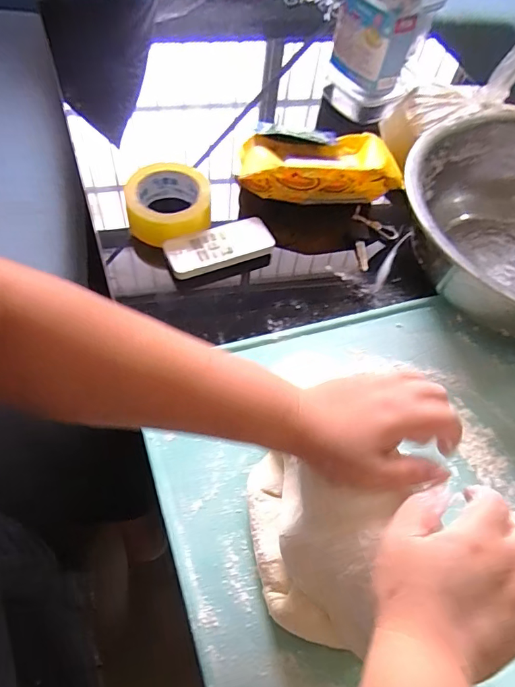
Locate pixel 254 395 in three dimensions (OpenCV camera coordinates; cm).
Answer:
(-0.3, 3.8, 30.4)

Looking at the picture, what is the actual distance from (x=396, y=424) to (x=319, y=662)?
210mm

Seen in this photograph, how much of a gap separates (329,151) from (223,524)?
1.626 feet

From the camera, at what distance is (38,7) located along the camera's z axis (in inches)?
40.50

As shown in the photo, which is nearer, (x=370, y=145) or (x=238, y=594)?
(x=238, y=594)

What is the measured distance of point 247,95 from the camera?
8.626 feet

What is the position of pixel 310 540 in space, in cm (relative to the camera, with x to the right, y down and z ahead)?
(3.6, 14.2, 31.6)

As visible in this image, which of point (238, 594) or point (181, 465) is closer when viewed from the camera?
point (238, 594)

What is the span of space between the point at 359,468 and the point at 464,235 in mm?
461

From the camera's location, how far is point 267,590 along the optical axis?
14.07 inches

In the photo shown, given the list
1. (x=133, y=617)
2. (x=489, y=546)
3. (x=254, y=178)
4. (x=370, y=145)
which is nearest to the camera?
(x=489, y=546)

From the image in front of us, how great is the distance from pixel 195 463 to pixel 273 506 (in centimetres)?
8.8

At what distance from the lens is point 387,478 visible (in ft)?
0.982

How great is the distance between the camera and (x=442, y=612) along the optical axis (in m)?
0.240

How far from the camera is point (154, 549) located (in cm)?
78.7

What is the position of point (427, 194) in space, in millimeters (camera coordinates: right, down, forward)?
(219, -188, 640)

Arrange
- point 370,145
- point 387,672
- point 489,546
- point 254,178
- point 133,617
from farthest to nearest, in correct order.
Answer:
point 133,617 > point 370,145 > point 254,178 > point 489,546 > point 387,672

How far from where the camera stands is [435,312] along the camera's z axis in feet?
1.863

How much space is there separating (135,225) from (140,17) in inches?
30.43

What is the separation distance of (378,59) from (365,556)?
2.393 ft

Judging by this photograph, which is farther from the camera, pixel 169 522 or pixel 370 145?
pixel 370 145

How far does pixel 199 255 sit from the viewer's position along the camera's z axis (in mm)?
563

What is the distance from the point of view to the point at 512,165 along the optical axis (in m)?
0.659
